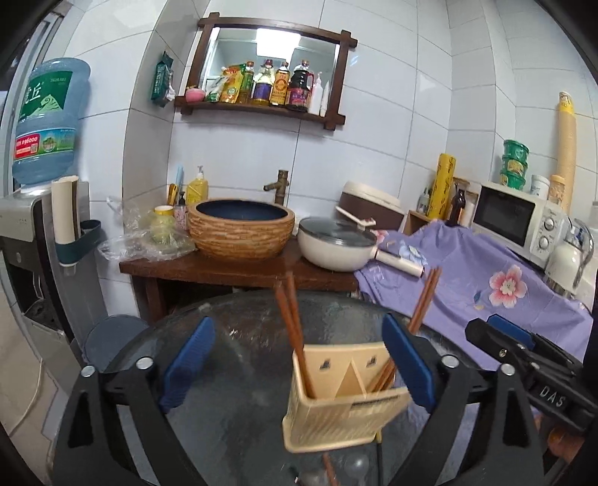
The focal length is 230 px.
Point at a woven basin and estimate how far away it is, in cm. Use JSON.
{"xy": [241, 232], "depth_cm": 63.9}
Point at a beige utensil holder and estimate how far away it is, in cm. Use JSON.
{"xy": [344, 400], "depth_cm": 16.6}
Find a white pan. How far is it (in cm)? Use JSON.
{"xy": [336, 247], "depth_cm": 69.4}
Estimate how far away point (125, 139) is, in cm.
48.7
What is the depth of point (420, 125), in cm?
100.6
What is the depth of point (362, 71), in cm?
85.7
